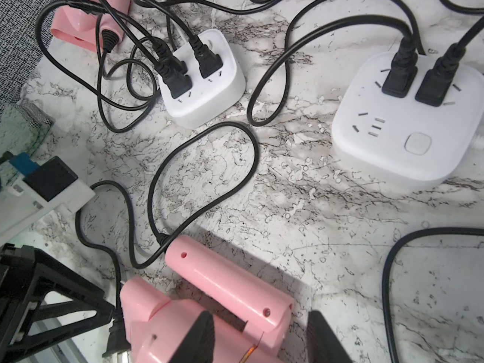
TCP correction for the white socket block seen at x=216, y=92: 5.2 cm to the left / 5.1 cm up.
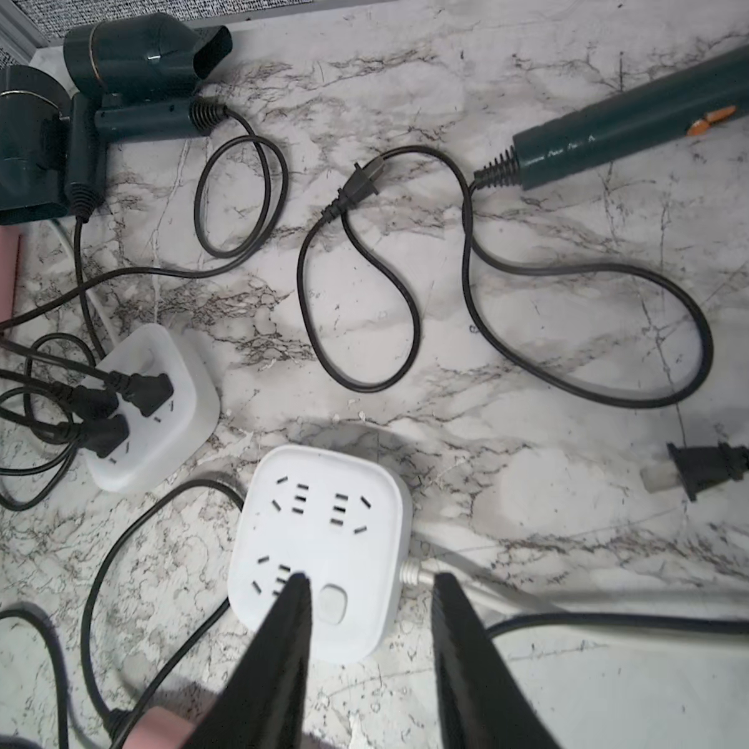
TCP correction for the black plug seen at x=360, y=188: 1.2 cm to the left / 5.7 cm up.
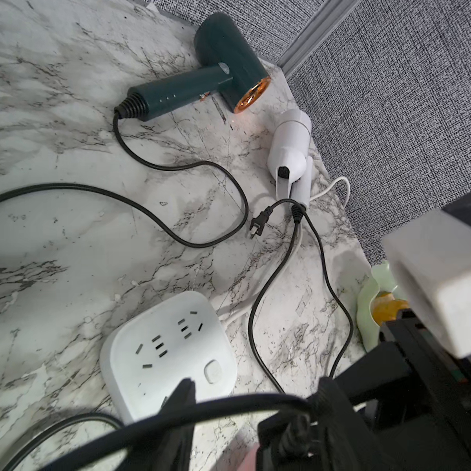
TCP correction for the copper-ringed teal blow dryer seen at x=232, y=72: 2.7 cm to the left / 11.8 cm up.
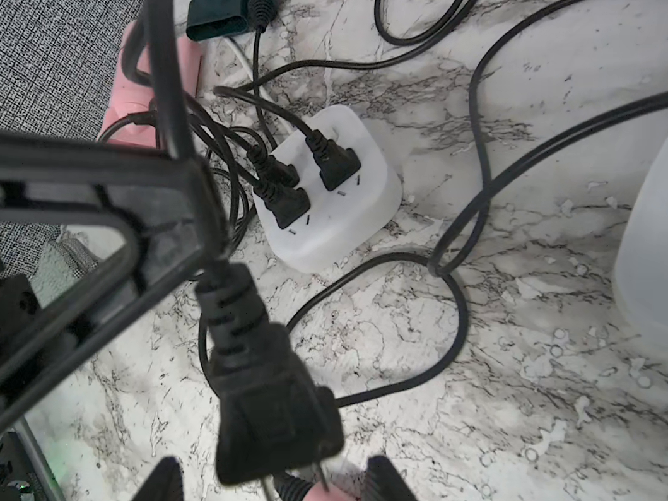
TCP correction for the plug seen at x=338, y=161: 3.9 cm to the right / 1.0 cm up.
